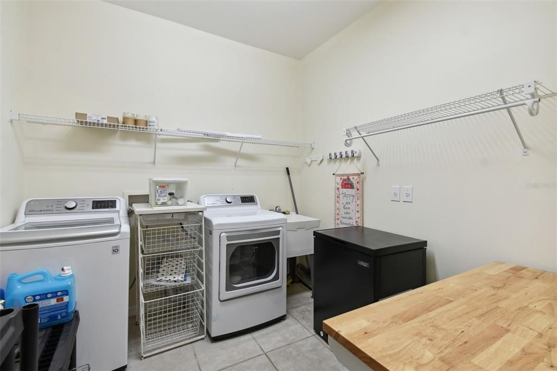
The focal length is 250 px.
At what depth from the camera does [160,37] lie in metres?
2.52

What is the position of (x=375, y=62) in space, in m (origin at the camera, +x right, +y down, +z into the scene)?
(0.90, -1.14, 2.33)

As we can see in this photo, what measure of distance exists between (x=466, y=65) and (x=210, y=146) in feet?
7.57

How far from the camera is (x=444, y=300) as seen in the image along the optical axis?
0.96 metres

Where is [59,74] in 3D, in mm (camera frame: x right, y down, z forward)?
(-1842, -929, 2111)

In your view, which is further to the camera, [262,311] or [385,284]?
[262,311]

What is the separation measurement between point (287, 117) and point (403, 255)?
2.27 m

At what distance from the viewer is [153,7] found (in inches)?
93.5

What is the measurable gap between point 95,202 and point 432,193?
102 inches

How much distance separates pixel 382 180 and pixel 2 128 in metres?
2.78

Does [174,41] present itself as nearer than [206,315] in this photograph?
No

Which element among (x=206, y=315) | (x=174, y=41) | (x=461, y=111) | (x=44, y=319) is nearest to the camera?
(x=44, y=319)

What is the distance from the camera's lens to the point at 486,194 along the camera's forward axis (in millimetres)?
1574

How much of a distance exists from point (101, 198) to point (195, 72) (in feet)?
5.15

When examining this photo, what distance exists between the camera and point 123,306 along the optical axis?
161 cm

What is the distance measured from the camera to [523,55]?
142 centimetres

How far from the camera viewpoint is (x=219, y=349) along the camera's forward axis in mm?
1903

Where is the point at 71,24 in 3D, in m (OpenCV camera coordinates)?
(-1.77, -1.38, 2.15)

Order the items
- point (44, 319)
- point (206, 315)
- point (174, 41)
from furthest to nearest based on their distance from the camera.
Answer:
point (174, 41), point (206, 315), point (44, 319)

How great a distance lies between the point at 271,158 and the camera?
3174 mm

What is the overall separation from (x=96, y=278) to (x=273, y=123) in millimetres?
2403

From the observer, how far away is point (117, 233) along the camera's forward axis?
160 cm
